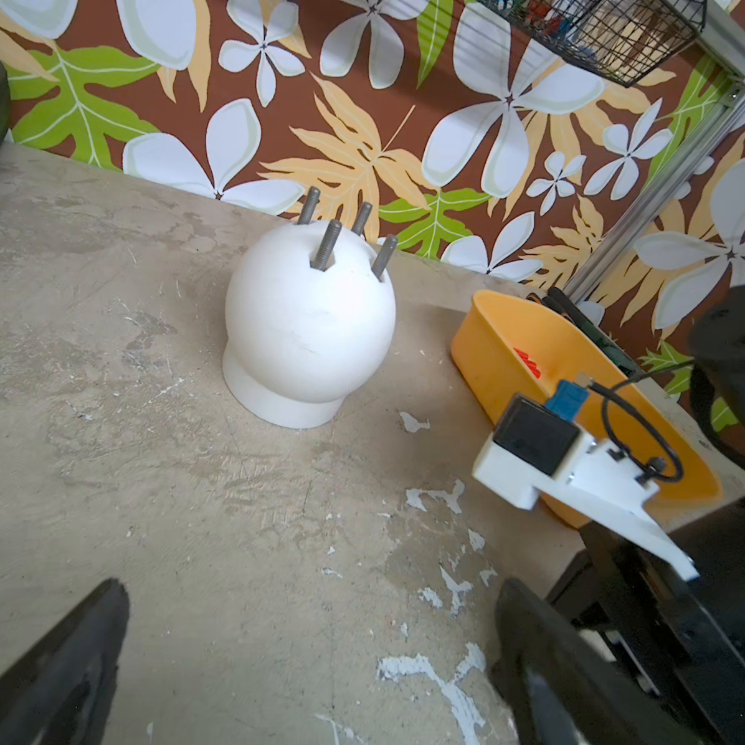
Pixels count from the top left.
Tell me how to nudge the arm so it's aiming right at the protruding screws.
right 0.9 centimetres and up 4.2 centimetres

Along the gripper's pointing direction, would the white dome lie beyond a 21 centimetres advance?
no

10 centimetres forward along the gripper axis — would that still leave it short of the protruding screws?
yes

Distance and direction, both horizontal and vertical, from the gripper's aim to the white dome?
left 0.6 centimetres and up 0.0 centimetres

